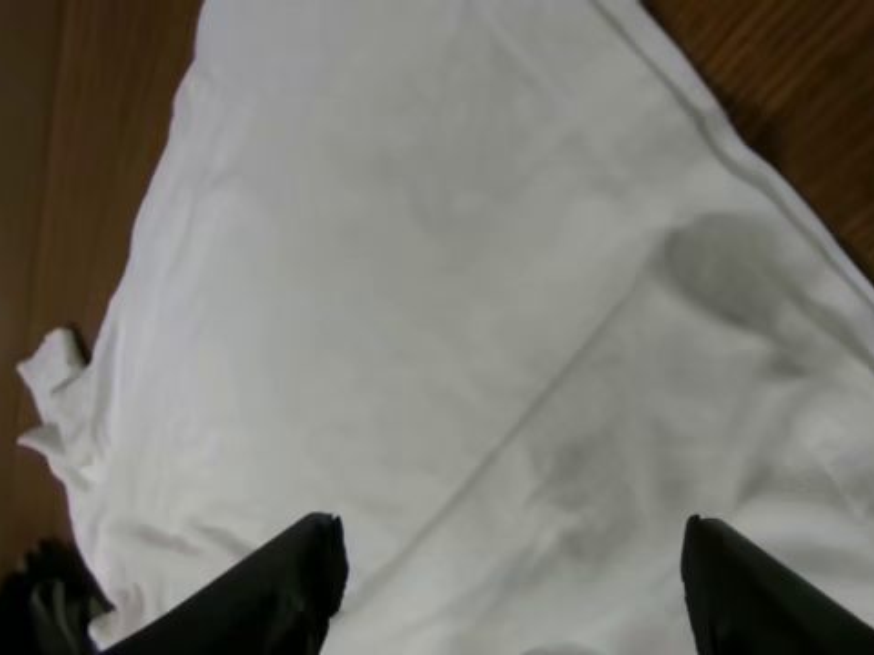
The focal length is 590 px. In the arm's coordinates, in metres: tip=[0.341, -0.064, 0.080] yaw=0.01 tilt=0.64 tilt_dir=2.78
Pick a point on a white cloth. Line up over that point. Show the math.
White cloth: pixel (501, 330)
Spot straight below the gripper: (699, 394)
Error right in the picture ≈ -0.071 m
Error up in the picture ≈ 0.009 m
Picture right, in the arm's axes = (cos(yaw), sin(yaw)) = (cos(0.01), sin(0.01)) = (1.000, 0.010)
Picture up, in the arm's axes = (-sin(yaw), cos(yaw)) = (-0.010, 1.000)
Move = error right × picture right + error up × picture up = -0.071 × (1.000, 0.010) + 0.009 × (-0.010, 1.000) = (-0.071, 0.008) m
New position = tip + move = (0.341, -0.064) + (-0.071, 0.008) = (0.270, -0.056) m
Distance to move = √((-0.071)² + 0.008²) = 0.071 m
Lined up before the move (within 0.02 m)? 0.071 ≥ 0.02, so no
